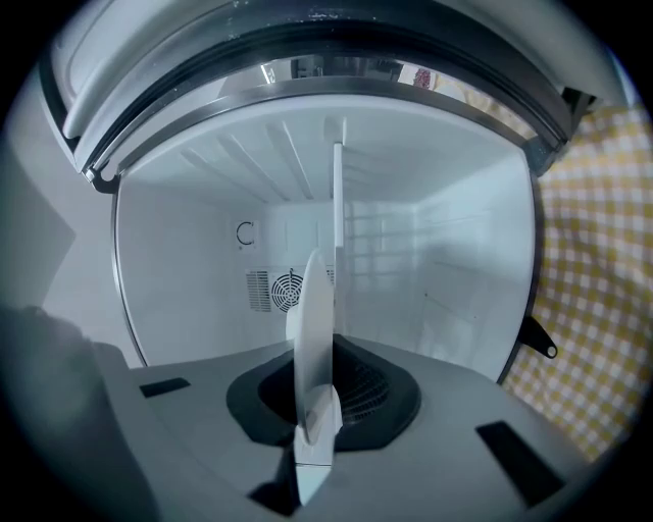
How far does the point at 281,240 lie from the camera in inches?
11.00

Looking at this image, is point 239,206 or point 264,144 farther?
point 239,206

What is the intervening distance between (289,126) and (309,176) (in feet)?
0.268

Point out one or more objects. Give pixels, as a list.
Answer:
- plate [311,326]

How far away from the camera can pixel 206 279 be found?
22.2 cm

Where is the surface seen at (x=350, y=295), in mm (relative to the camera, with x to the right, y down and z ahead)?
(45, 65, 289)

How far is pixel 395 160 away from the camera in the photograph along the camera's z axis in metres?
0.124

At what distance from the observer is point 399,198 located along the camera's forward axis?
234 millimetres

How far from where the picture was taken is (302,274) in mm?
282

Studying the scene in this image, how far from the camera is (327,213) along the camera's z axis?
27.0 cm

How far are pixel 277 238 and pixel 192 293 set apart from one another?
0.563 feet

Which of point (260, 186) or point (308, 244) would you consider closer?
point (260, 186)

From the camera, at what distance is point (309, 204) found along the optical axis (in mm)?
268

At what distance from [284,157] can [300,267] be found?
0.632 ft

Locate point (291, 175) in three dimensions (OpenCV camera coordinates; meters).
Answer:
(-0.040, -0.096, 0.159)

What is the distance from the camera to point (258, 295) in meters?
0.295

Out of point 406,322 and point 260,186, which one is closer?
point 260,186

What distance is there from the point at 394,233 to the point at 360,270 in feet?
0.305
